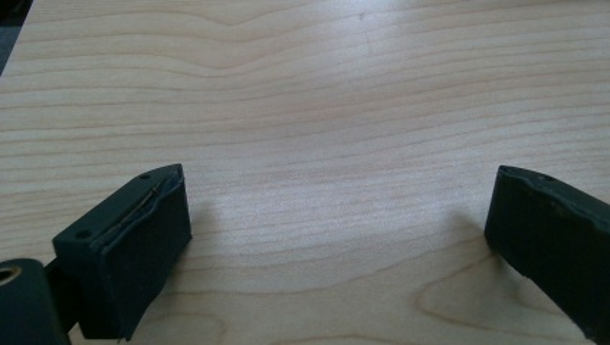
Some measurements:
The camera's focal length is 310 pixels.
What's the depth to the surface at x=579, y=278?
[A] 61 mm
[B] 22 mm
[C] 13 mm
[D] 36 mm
[A] 61 mm

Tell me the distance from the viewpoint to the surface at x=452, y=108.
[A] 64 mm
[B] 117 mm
[B] 117 mm

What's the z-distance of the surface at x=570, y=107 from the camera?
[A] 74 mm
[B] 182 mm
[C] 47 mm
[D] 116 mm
[D] 116 mm

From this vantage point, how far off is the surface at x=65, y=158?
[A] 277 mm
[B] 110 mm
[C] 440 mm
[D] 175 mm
[B] 110 mm

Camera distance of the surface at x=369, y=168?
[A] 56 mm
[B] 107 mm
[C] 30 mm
[B] 107 mm

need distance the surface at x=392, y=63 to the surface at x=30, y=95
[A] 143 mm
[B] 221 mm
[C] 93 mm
[A] 143 mm

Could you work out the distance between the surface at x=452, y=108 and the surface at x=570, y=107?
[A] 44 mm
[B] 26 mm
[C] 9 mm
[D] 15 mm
[A] 44 mm

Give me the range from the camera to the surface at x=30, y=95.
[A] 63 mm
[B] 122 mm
[B] 122 mm

